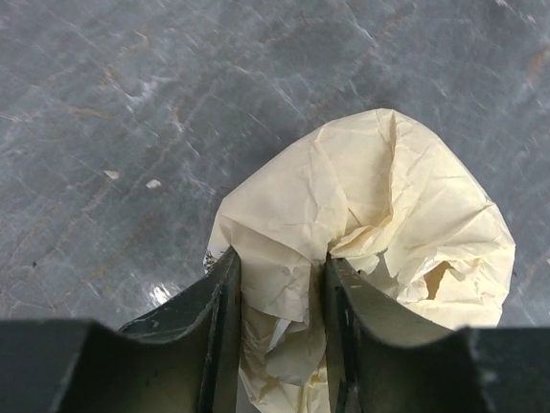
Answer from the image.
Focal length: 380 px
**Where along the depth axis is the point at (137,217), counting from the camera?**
Around 23.6 cm

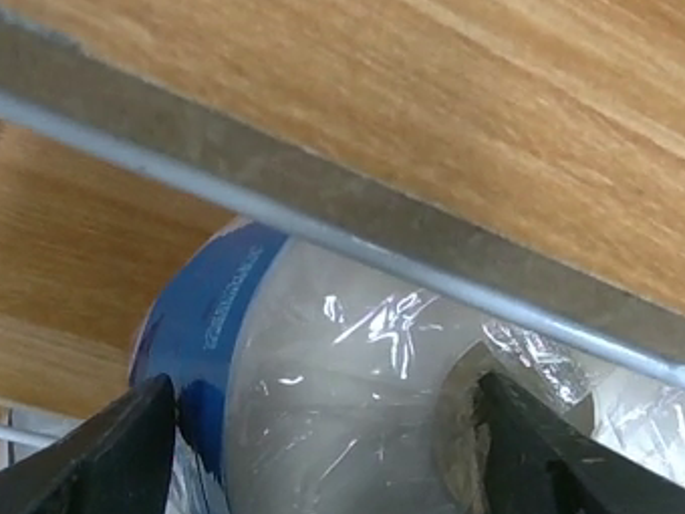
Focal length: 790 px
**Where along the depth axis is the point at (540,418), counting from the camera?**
Around 11.6 cm

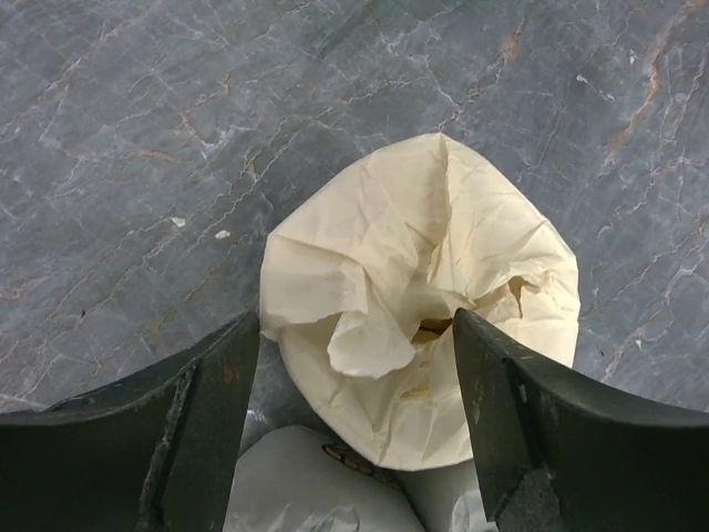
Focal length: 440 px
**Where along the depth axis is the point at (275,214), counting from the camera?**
Around 25.9 cm

